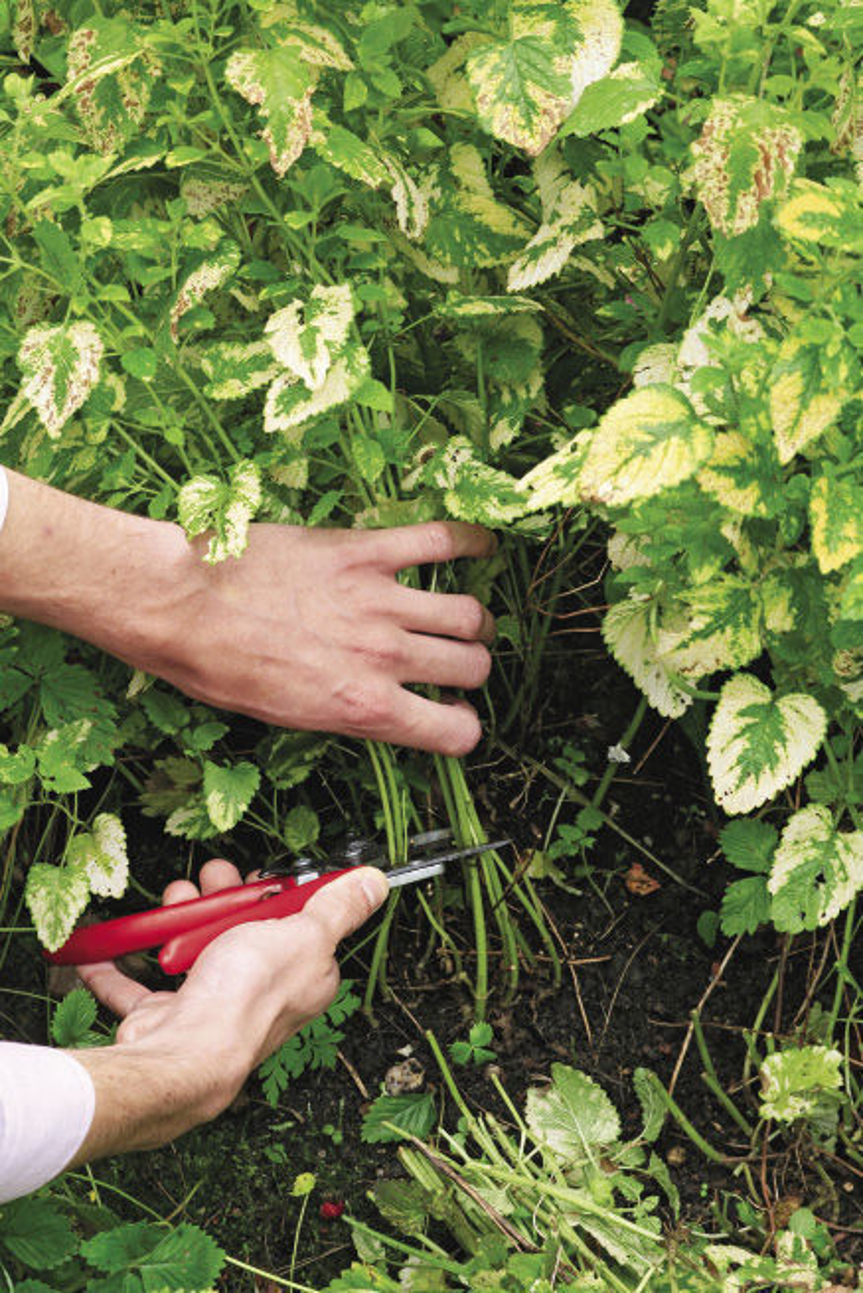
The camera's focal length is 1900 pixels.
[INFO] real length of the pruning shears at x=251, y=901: 185 millimeters.
